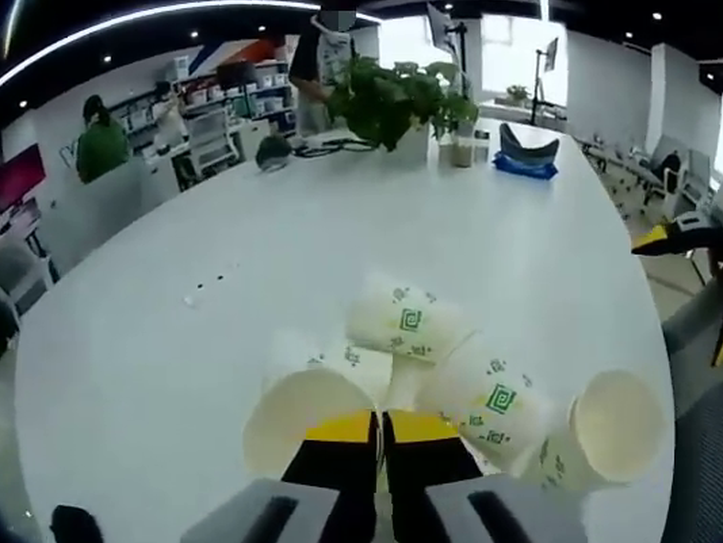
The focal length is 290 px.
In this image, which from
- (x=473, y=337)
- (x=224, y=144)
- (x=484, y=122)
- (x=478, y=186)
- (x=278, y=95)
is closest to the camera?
(x=473, y=337)

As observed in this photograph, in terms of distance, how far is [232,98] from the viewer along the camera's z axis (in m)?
3.88

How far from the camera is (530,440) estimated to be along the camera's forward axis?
137mm

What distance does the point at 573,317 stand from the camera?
26.1 cm

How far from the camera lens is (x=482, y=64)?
3930 millimetres

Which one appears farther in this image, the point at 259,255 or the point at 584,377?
the point at 259,255

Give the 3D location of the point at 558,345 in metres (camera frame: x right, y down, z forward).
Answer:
(0.201, 0.076, 0.237)

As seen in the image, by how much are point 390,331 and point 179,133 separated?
4097 millimetres

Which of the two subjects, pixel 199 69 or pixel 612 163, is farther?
pixel 199 69

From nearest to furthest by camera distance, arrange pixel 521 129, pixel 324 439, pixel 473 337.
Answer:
1. pixel 324 439
2. pixel 473 337
3. pixel 521 129

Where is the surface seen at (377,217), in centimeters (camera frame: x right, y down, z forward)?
(2.6, -9.3, 48.6)

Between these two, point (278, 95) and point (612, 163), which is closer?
point (612, 163)

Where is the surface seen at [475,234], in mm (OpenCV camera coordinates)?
(175, -57, 413)

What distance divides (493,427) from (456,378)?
0.04 m

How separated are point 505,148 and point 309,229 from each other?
560 mm

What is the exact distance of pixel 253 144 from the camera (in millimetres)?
2691

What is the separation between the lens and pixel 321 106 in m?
1.32

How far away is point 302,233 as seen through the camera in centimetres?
46.6

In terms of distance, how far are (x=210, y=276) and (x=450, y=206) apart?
1.388 feet

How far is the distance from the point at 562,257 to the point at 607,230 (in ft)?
0.63

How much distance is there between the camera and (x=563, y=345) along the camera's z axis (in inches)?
9.25

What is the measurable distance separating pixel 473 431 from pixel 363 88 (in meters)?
0.67

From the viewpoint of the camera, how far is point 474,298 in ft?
1.01
